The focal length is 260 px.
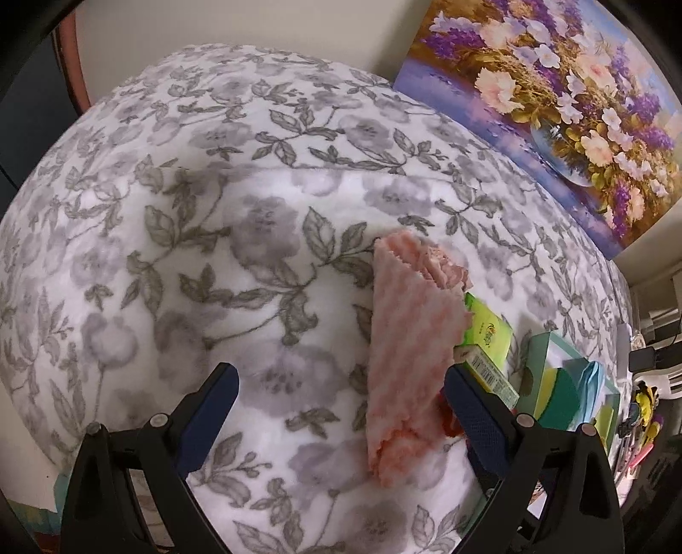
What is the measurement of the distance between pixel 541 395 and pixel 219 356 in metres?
0.297

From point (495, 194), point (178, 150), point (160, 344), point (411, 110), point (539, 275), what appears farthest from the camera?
point (411, 110)

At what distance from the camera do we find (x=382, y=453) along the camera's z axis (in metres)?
0.153

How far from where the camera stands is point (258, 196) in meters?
0.211

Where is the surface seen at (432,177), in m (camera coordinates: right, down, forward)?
(0.106, -0.133, 0.266)

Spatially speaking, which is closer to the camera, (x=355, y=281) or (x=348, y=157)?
(x=355, y=281)

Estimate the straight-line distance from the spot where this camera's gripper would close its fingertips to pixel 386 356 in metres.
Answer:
0.048

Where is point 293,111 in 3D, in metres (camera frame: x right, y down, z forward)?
(-0.057, -0.221, 0.261)

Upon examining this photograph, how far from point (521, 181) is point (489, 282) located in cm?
23.5

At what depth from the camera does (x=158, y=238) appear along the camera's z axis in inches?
7.14

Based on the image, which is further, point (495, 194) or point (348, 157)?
point (495, 194)

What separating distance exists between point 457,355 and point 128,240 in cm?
28.1

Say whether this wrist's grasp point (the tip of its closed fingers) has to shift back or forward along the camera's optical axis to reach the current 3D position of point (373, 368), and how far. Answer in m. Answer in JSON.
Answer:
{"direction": "forward", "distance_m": 0.041}

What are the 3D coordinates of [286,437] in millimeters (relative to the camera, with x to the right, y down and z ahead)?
(-37, 100, 160)

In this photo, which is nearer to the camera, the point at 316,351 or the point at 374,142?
the point at 316,351

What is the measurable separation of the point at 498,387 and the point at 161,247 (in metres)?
0.283

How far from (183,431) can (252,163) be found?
23.6cm

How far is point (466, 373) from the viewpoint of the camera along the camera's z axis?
0.314ft

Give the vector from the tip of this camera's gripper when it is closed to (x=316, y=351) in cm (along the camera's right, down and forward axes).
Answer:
(-1.6, 0.7, 5.3)

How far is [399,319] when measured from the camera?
0.165 m

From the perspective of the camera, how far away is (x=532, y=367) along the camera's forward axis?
0.202m

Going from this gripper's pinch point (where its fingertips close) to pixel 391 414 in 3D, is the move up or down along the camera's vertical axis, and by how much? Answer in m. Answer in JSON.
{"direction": "down", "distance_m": 0.044}

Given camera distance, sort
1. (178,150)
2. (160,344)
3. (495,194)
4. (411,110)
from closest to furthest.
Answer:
(160,344)
(178,150)
(495,194)
(411,110)

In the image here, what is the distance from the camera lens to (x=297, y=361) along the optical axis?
17.8cm

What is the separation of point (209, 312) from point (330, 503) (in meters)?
0.169

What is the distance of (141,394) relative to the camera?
14.3 cm

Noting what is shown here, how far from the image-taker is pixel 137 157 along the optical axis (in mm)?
200
